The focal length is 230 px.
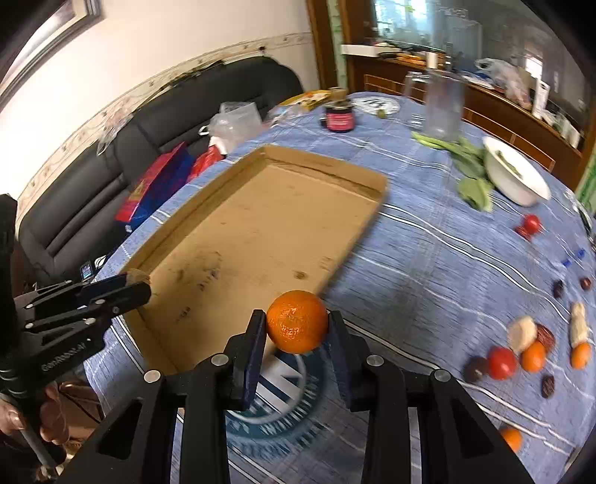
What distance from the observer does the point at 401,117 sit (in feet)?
1.342

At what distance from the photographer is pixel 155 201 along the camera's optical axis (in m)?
0.626

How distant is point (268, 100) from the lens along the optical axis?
1.016m

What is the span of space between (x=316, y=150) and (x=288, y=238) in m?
0.193

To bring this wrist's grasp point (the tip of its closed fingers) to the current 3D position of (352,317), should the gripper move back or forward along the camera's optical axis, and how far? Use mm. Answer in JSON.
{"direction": "forward", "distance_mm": 65}

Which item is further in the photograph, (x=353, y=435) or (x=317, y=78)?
(x=317, y=78)

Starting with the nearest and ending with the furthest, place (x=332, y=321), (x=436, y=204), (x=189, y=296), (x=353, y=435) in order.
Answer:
(x=332, y=321)
(x=353, y=435)
(x=189, y=296)
(x=436, y=204)

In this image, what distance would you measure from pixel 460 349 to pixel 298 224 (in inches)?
8.59

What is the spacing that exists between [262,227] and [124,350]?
0.227 m

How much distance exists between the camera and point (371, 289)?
206 millimetres

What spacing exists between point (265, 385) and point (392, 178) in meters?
0.297

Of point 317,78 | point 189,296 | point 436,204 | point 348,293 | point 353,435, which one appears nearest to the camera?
point 353,435

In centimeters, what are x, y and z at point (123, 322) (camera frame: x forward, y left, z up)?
(21.9, 21.5, -8.3)

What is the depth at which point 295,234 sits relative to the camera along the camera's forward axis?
10.02 inches

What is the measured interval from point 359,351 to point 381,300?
130mm

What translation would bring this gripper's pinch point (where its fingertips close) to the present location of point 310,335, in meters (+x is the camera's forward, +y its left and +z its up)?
(-0.022, -0.007, -0.002)

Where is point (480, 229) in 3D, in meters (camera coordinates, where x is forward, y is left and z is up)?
(0.218, -0.236, 0.034)

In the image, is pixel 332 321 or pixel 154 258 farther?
pixel 154 258

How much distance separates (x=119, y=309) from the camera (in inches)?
4.90

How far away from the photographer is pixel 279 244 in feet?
0.819

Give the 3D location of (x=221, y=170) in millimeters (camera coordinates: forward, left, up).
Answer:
(353, 123, 145)

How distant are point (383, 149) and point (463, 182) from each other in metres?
0.147

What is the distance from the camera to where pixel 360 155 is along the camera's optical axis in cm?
33.2

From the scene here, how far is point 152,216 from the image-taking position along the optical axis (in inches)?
12.74

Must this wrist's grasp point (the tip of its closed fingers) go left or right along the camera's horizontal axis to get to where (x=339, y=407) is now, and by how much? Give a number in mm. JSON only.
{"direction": "right", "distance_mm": 35}

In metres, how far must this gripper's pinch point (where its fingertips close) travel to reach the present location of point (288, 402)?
0.086

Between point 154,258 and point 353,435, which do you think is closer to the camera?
point 353,435
